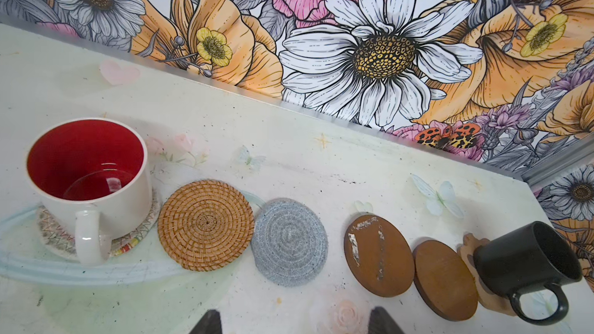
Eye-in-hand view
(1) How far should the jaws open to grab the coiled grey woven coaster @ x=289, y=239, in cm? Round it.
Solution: ~10 cm
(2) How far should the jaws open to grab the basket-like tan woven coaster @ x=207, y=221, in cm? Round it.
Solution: ~11 cm
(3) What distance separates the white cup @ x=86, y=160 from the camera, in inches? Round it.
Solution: ~10 in
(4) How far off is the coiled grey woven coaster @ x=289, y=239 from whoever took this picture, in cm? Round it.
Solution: ~34 cm
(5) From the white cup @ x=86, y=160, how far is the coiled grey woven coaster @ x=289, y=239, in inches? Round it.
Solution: ~9 in
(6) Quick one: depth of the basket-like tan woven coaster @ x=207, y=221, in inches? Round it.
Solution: ~12 in
